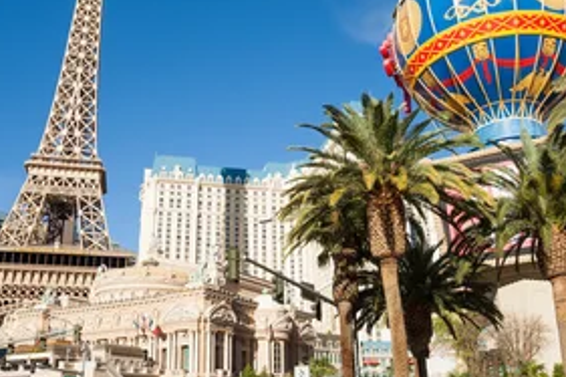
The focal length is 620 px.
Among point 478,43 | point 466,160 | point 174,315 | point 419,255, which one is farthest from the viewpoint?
point 174,315

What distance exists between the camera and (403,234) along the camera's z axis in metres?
21.1

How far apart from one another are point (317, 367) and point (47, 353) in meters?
28.0

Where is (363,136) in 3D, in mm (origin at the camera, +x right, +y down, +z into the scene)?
(2750, -1769, 20861)

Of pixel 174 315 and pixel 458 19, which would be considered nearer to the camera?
pixel 458 19

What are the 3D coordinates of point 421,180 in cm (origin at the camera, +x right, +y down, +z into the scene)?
(473, -28, 2087)

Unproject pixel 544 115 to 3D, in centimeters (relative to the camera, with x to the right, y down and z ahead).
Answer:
(1851, -511, 4316)

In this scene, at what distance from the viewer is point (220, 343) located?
7720 cm

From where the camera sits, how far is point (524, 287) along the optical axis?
4909 centimetres

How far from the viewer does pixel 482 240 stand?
93.6 ft

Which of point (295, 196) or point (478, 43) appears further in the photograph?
point (478, 43)

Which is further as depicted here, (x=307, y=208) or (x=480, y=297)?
(x=480, y=297)

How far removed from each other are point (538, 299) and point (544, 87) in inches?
698

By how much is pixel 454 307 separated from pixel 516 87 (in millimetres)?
20653

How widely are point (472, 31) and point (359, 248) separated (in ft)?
71.4

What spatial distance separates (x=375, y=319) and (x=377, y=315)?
0.70 feet

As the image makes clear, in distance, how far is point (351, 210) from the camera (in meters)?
23.1

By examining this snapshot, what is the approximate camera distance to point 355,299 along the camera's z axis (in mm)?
24690

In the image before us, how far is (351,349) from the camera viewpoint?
23775mm

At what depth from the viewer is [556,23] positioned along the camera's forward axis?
39.0m

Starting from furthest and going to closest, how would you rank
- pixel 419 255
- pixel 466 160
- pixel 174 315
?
1. pixel 174 315
2. pixel 466 160
3. pixel 419 255

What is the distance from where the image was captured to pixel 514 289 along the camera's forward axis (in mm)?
49673

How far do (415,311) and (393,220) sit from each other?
688 centimetres
